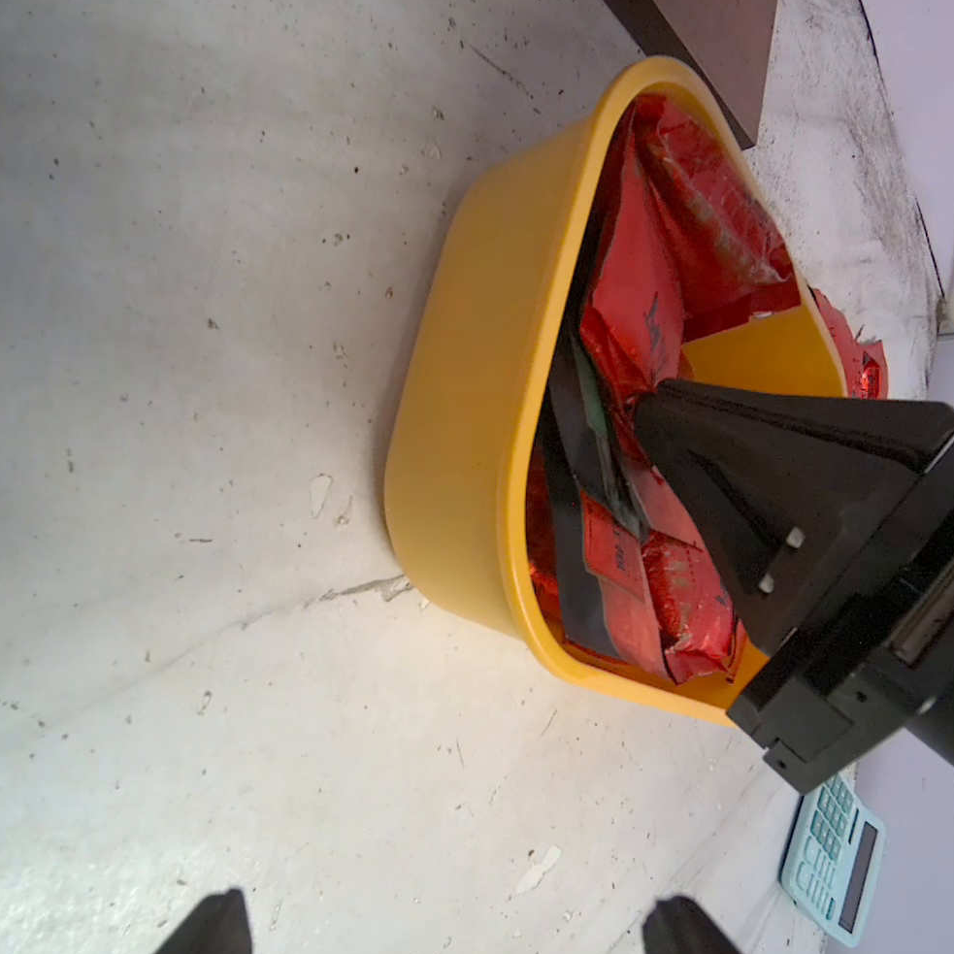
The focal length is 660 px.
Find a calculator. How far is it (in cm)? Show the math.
Pixel: (837, 839)
Endpoints: (816, 920), (852, 787)
Span in the image = sqrt((852 - 816)^2 + (920 - 787)^2) = 138 px
Real span: about 11.9 cm
Distance from the camera = focal length * real span / span in the image = 660 * 11.9 / 138 = 56.9 cm
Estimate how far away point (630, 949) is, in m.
0.366
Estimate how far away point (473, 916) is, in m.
0.262
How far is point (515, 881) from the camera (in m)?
0.280
